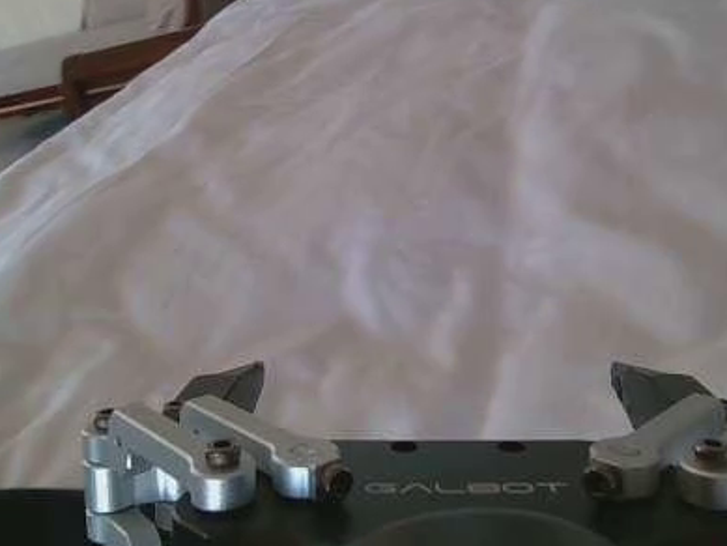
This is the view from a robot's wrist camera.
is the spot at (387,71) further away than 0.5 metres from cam Yes
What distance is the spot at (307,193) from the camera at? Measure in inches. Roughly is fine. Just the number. 23
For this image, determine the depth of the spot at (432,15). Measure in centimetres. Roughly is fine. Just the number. 92
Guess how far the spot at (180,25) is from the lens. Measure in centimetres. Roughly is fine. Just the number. 294
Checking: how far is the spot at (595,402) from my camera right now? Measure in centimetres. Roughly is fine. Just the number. 31
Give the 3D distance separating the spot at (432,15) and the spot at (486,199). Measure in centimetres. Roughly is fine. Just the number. 51
